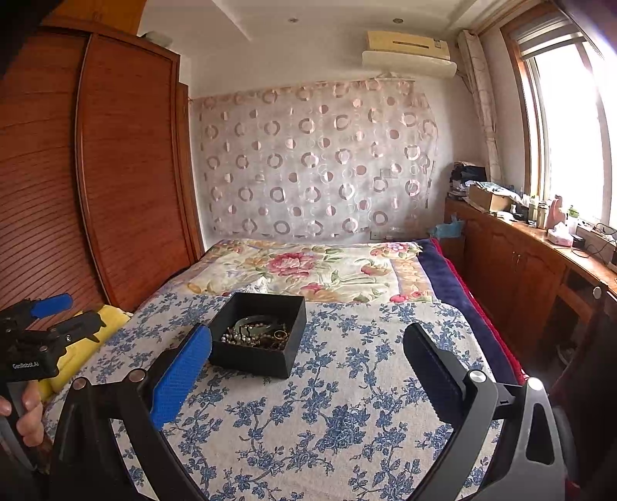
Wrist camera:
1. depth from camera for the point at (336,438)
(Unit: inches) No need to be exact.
Depth: 8 in.
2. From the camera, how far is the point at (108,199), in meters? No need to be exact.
The point at (108,199) sits about 0.74 m away.
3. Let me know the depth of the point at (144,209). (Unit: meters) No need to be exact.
I'd estimate 1.00 m.
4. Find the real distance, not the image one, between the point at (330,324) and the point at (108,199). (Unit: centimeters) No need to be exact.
roughly 104 cm
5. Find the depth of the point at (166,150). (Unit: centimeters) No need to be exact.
I'd estimate 109 cm.
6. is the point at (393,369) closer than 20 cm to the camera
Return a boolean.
false
